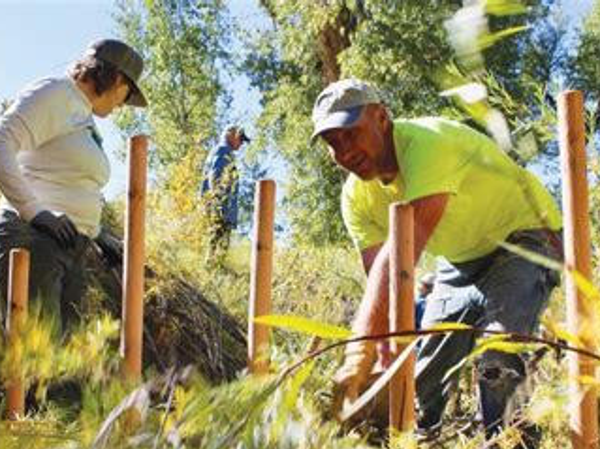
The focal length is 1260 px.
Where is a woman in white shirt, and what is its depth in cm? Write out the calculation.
Pixel: (57, 179)
Opposite edges: (4, 314), (94, 44)
Span in the image = sqrt((94 - 4)^2 + (314 - 44)^2) = 285 px
Actual span ≈ 89.9 cm
Distance from the camera = focal length * actual span / span in the image = 1260 * 89.9 / 285 = 397.5 cm
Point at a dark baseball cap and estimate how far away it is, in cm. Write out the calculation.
Pixel: (123, 64)
Opposite edges: (102, 40), (145, 106)
Span in the image = sqrt((145 - 102)^2 + (106 - 40)^2) = 79 px
Actual span ≈ 25.3 cm
Distance from the camera = focal length * actual span / span in the image = 1260 * 25.3 / 79 = 403.5 cm
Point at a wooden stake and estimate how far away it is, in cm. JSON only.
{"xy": [585, 271], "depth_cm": 260.3}
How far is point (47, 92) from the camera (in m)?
3.838
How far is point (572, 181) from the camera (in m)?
2.634
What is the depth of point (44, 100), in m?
3.822
